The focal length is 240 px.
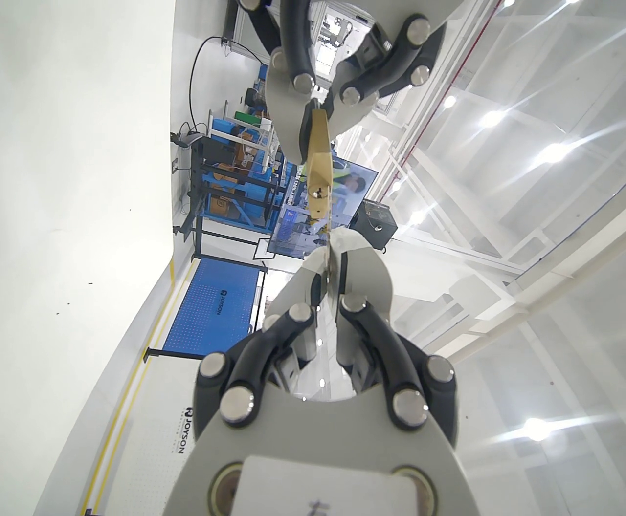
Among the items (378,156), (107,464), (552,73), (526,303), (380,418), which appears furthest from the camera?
(378,156)

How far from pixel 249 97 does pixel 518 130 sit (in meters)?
4.32

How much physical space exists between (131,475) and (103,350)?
253.9cm

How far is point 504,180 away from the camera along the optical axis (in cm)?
367.2

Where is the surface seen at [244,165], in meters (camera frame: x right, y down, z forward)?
(-0.861, -0.957, 2.706)

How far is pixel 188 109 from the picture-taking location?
1978 millimetres

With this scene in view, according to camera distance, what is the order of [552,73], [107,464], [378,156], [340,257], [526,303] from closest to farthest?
[340,257] → [107,464] → [552,73] → [526,303] → [378,156]

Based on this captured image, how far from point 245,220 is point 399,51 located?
9.757 ft

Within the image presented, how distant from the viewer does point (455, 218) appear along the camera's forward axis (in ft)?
13.99

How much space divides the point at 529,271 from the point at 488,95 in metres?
2.83

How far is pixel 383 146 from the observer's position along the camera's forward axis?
4.72 meters

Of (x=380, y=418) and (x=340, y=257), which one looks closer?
(x=380, y=418)

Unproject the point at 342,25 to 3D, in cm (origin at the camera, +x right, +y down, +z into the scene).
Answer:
(20.9, -204.7, 206.3)

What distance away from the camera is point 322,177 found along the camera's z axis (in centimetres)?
11.0

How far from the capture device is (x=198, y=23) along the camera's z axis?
1669mm

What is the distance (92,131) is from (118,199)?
4.67 inches

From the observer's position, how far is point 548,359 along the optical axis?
3151mm

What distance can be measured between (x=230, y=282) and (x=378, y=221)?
209.8 centimetres

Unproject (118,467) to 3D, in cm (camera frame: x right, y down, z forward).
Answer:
(-175.7, 192.4, 175.9)

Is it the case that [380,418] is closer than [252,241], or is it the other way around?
[380,418]

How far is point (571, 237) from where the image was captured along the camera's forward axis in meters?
2.89

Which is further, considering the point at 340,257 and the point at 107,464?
the point at 107,464

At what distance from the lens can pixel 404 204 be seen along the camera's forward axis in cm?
465.0
